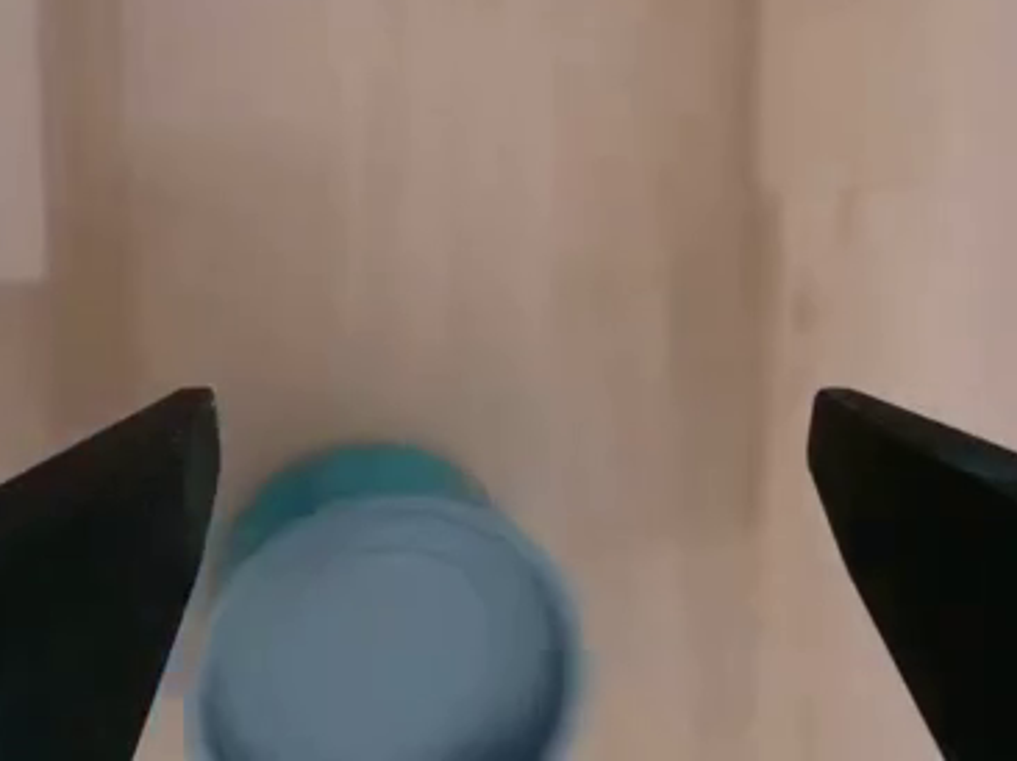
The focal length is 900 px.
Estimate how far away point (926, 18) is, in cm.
19.0
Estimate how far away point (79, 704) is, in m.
0.073
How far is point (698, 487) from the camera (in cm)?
18.6
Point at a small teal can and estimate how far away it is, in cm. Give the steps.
Location: (390, 651)
Edges: (218, 602), (571, 602)
Apparent size = 571 - 218 = 353 px
True size ≈ 5.6 cm
Depth = focal length × true size / apparent size = 900 × 5.6 / 353 = 14.3 cm
